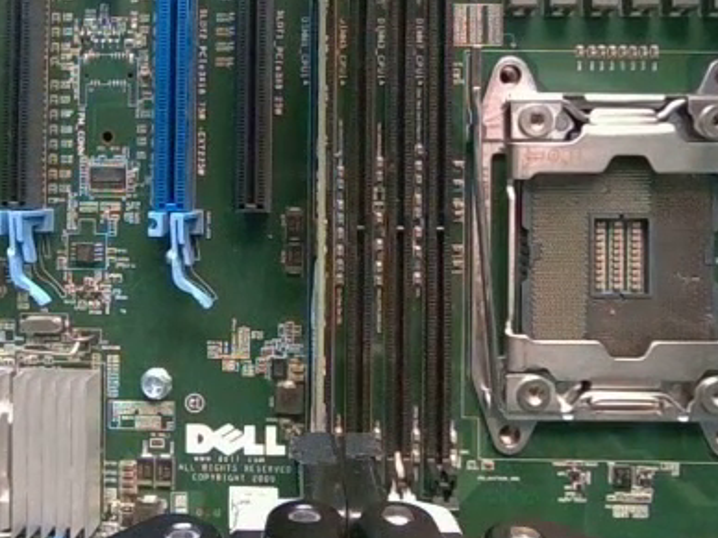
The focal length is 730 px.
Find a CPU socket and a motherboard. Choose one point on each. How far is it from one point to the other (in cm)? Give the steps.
CPU socket: pixel (630, 304), depth ≈ 18.8 cm
Motherboard: pixel (243, 91), depth ≈ 19.0 cm
Gap across the image ≈ 11.5 cm
Depth gap = 19.0 − 18.8 = 0.2 cm
Straight-line distance = √(gap across the image² + depth gap²) = √(11.5² + 0.2²) = 11.5 cm
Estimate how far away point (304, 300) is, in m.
0.194
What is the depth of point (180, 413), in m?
0.195
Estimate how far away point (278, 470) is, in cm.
19.3
